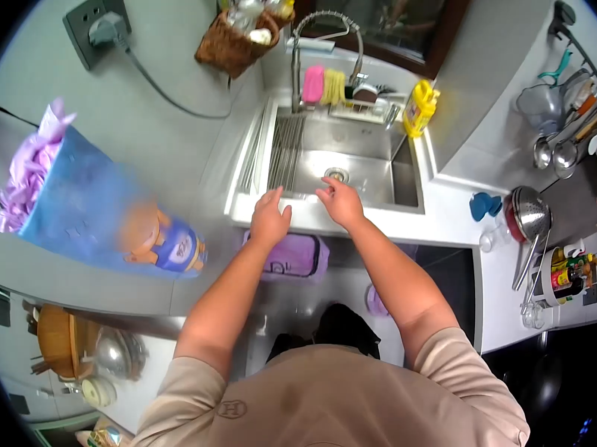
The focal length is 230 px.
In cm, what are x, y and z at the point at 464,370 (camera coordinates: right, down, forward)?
(18.6, 17.1, 16.8)

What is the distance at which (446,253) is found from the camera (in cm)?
90.5

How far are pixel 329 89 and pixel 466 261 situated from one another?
2.703ft

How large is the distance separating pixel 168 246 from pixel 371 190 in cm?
104.6

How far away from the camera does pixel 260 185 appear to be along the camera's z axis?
71.2 centimetres

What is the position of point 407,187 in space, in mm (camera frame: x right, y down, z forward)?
(412, -138, 796)

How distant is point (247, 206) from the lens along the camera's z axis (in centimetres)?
69.2

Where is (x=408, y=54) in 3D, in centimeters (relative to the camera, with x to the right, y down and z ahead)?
(41.6, -65.9, 63.2)

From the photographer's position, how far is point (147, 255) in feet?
0.661

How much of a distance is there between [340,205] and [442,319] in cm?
28.3

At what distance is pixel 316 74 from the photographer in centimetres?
63.3

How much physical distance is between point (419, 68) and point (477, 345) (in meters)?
1.044

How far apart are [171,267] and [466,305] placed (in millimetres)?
917

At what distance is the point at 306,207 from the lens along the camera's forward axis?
722 millimetres

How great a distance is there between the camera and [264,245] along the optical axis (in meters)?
0.423

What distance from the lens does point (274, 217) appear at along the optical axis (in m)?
0.459

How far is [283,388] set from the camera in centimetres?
21.9
